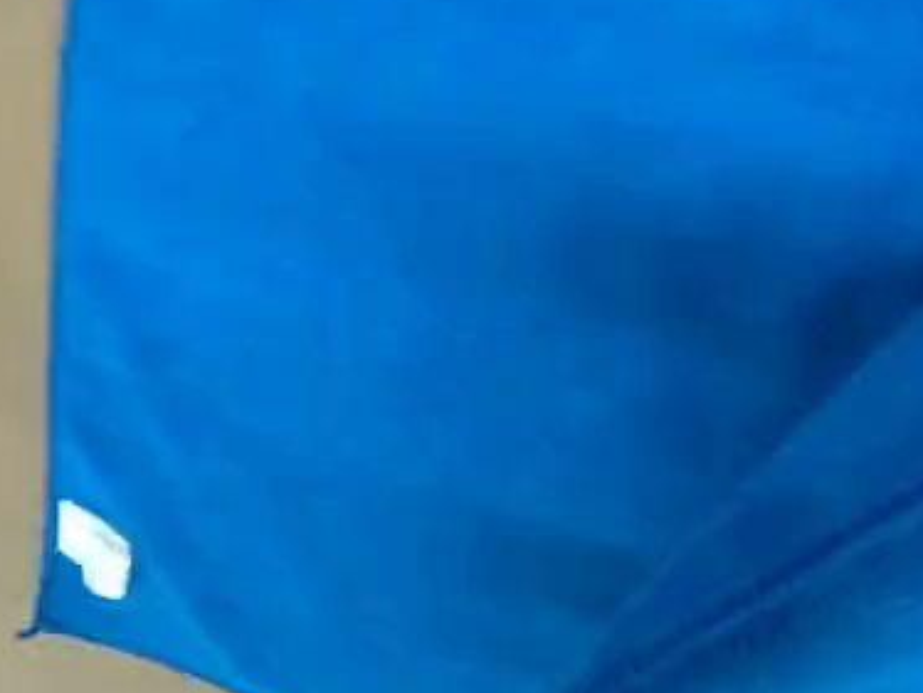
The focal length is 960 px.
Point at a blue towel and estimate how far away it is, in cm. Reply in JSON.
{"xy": [763, 329], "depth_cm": 26.6}
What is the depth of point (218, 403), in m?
0.30
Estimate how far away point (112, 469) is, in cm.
32.2
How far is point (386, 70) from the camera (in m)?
0.25
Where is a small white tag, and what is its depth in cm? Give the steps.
Pixel: (85, 536)
Opposite edges: (60, 502), (126, 590)
Size in pixels = sqrt((126 - 60)^2 + (590 - 502)^2) = 110 px
Physical size ≈ 3.8 cm
Depth = focal length * physical size / size in pixels = 960 * 3.8 / 110 = 33.2 cm
